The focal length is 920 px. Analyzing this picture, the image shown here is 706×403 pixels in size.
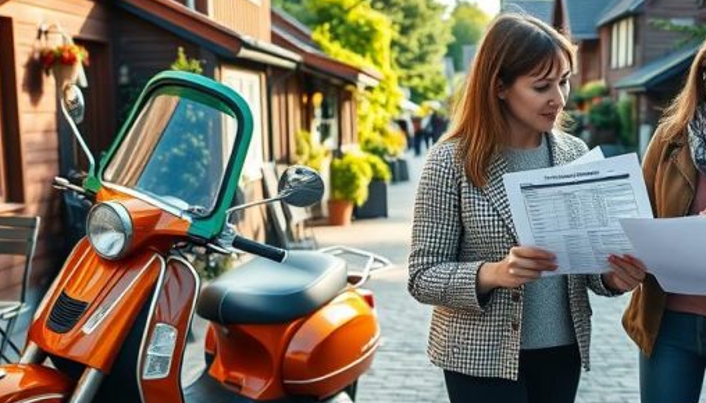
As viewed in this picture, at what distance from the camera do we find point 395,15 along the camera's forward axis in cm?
4358

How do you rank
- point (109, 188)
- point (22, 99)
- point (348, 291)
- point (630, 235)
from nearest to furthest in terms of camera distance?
point (630, 235) < point (109, 188) < point (348, 291) < point (22, 99)

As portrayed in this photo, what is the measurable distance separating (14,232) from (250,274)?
8.99 ft

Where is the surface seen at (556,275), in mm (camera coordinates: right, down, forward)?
(584, 213, 2586)

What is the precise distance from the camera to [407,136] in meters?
42.4

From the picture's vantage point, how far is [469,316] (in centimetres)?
253

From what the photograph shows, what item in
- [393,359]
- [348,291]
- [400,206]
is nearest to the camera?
[348,291]

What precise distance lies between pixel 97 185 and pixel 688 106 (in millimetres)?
2010

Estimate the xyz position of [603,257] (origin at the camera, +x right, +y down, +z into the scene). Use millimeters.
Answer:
(644, 144, 2306)

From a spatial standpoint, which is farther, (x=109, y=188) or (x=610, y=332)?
(x=610, y=332)

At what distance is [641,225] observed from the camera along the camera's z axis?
2082 mm

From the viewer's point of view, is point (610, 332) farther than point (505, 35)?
Yes

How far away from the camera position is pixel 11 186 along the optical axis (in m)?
7.95

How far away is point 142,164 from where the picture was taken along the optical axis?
3.36 m

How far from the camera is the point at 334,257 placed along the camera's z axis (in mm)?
4445

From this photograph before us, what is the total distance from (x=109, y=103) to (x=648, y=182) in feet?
28.2

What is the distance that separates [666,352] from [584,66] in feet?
140

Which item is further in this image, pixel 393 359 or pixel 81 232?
pixel 81 232

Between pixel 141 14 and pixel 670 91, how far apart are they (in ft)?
51.6

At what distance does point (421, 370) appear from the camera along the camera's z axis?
624 cm

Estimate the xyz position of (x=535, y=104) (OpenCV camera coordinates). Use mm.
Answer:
(491, -259, 2442)

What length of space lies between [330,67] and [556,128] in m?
13.1

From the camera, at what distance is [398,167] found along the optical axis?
76.4 feet
